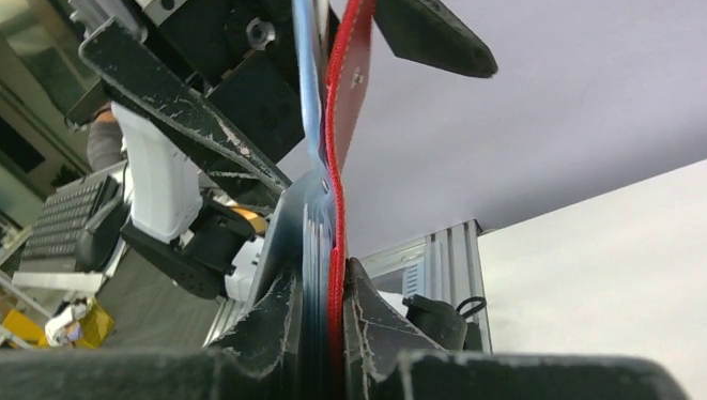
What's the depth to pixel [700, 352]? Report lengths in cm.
About 45.5 cm.
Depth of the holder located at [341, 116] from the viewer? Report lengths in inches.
About 4.8 in.
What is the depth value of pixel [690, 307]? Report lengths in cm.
About 49.2 cm.
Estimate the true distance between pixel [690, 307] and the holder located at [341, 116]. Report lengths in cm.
About 52.9 cm.
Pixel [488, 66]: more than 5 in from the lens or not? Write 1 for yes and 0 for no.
1
